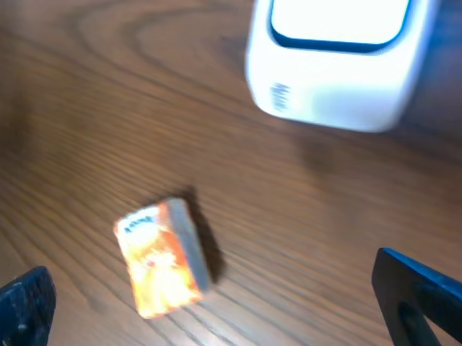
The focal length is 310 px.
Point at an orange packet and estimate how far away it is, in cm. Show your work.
Pixel: (154, 231)
Endpoints: (147, 207), (177, 307)
Size in pixels = sqrt((177 - 147)^2 + (307 - 207)^2) = 104 px
Real size: about 7.3 cm
Distance from the camera = focal length * real size / size in pixels = 310 * 7.3 / 104 = 21.8 cm
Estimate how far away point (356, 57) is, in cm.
15.6
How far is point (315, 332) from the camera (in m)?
0.202
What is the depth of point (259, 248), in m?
0.225
